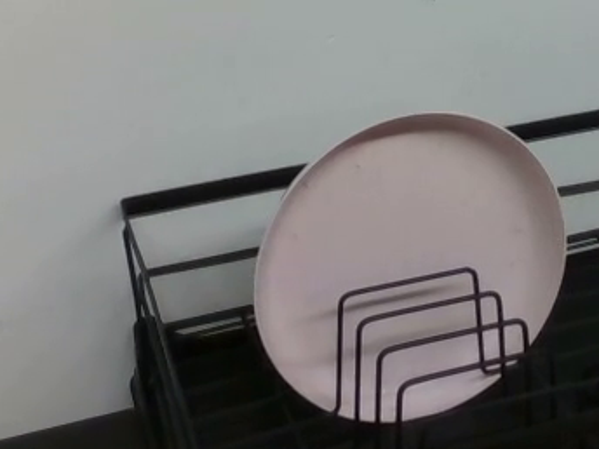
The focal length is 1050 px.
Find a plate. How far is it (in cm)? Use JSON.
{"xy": [418, 197], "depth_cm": 64.5}
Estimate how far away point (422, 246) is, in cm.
65.6
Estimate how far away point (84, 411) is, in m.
0.73
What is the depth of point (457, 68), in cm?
72.4
